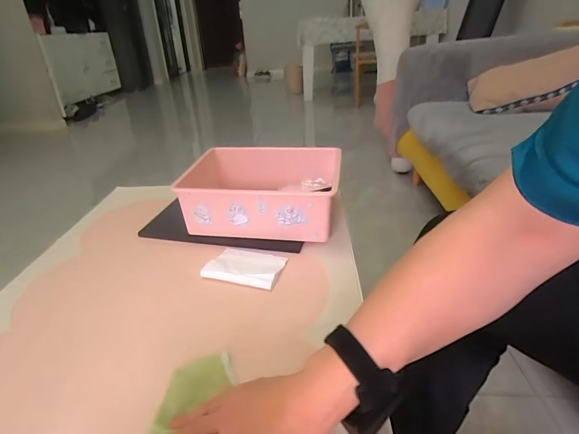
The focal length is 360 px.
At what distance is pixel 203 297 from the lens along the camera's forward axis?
564mm

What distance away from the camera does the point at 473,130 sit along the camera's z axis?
1106 millimetres

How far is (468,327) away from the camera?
30.9 cm

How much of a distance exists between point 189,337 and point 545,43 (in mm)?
1704

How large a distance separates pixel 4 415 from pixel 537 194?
561 mm

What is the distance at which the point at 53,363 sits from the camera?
1.501 ft

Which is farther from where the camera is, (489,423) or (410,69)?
(410,69)

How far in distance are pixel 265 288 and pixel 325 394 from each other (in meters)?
0.270

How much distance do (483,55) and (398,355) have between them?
61.20 inches

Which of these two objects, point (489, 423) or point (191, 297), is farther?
point (489, 423)

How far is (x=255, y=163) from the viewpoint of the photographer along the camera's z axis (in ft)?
2.704

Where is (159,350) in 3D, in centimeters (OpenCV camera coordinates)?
(-17.5, 17.8, 47.9)

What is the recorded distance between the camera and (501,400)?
76.8cm

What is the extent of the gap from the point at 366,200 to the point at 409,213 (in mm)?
181

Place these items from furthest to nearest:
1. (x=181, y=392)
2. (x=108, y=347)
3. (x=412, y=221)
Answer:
1. (x=412, y=221)
2. (x=108, y=347)
3. (x=181, y=392)

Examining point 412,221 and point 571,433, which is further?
point 412,221

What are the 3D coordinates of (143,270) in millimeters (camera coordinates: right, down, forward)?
(-260, 95, 627)

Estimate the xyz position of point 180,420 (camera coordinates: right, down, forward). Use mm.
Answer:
(-113, 209, 374)

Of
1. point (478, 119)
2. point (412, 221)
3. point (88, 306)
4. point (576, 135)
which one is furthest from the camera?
point (412, 221)

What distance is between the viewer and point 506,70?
1.342 metres

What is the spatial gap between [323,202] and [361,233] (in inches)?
31.31

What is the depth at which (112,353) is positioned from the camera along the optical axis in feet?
1.563

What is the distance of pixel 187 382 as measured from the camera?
414mm
